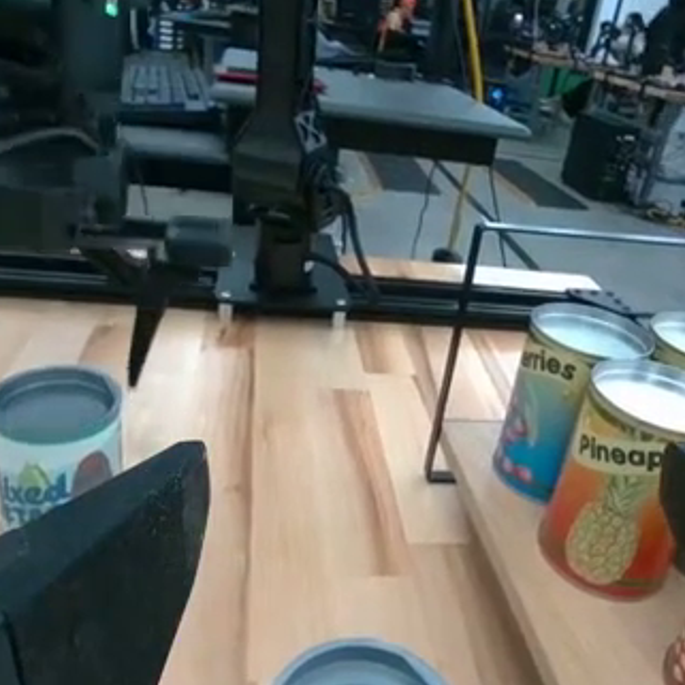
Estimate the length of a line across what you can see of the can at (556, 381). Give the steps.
Actual size ≈ 11.1 cm
Edge pixels: (495, 469), (606, 311)
Apparent size = sqrt((606 - 495)^2 + (469 - 311)^2) = 193 px
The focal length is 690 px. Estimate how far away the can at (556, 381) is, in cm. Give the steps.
Distance = focal length * actual size / apparent size = 690 * 11.1 / 193 = 39.7 cm
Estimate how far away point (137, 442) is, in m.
0.464
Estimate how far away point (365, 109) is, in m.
0.991
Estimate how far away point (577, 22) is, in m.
4.702
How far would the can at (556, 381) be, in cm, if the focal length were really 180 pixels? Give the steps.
Distance = focal length * actual size / apparent size = 180 * 11.1 / 193 = 10.4 cm
